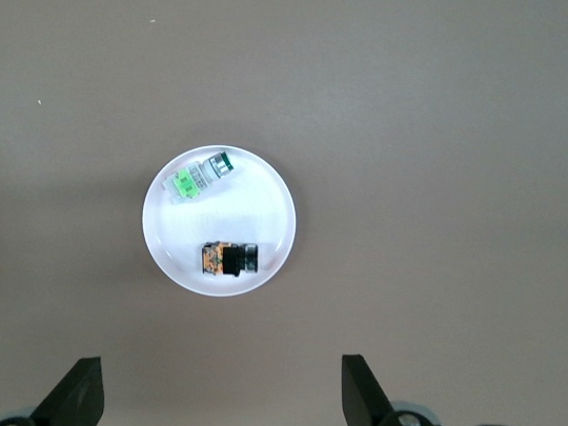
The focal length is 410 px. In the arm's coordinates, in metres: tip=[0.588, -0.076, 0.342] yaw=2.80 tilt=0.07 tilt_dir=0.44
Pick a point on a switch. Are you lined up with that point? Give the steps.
Switch: pixel (230, 260)
Spot straight below the gripper: (251, 216)
Offset right in the image ≈ -0.024 m
Offset up in the image ≈ -0.047 m
Image right, in the arm's axes = (cos(yaw), sin(yaw)) = (cos(2.80), sin(2.80)) = (-0.942, 0.335)
Image up, in the arm's axes = (-sin(yaw), cos(yaw)) = (-0.335, -0.942)
Move = offset right × image right + offset up × image up = -0.024 × (-0.942, 0.335) + (-0.047) × (-0.335, -0.942) = (0.038, 0.036) m
Target = tip + move = (0.588, -0.076) + (0.038, 0.036) = (0.626, -0.040) m
Length of the move = √(0.038² + 0.036²) = 0.052 m
Lined up (within 0.02 m)? 0.052 ≥ 0.02, so no
